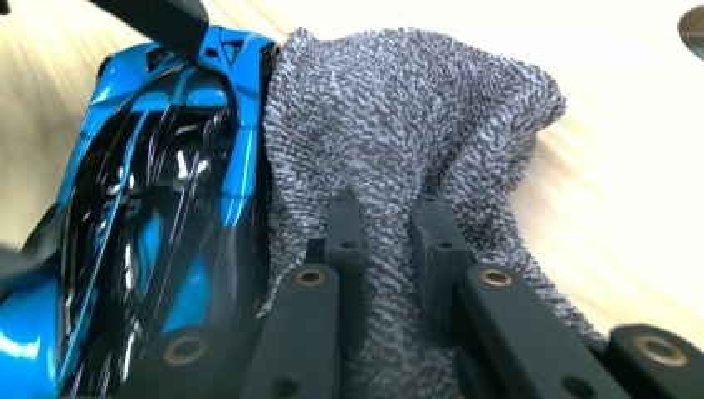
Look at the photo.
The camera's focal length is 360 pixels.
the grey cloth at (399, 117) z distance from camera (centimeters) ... 8.6
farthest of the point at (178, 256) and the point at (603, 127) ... point at (603, 127)
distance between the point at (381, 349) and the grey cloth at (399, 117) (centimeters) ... 5.1
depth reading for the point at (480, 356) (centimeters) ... 6.0
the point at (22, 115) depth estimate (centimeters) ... 15.7
